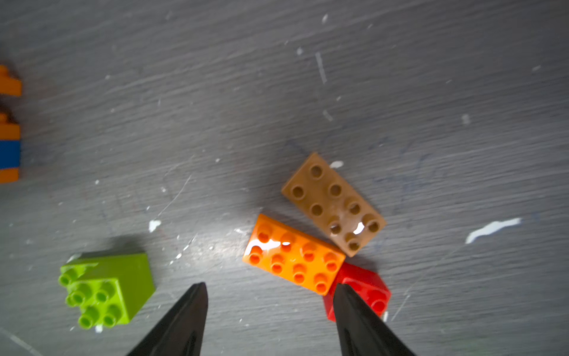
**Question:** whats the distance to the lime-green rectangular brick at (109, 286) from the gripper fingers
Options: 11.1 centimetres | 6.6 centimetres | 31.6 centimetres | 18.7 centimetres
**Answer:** 11.1 centimetres

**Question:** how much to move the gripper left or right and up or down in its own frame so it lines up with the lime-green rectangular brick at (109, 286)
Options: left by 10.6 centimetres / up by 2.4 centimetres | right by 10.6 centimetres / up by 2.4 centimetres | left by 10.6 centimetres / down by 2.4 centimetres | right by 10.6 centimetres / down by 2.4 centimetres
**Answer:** left by 10.6 centimetres / down by 2.4 centimetres

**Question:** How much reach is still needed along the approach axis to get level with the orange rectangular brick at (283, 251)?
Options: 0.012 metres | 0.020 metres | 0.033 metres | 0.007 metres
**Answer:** 0.033 metres

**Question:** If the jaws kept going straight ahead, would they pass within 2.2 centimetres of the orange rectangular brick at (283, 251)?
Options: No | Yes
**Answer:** Yes

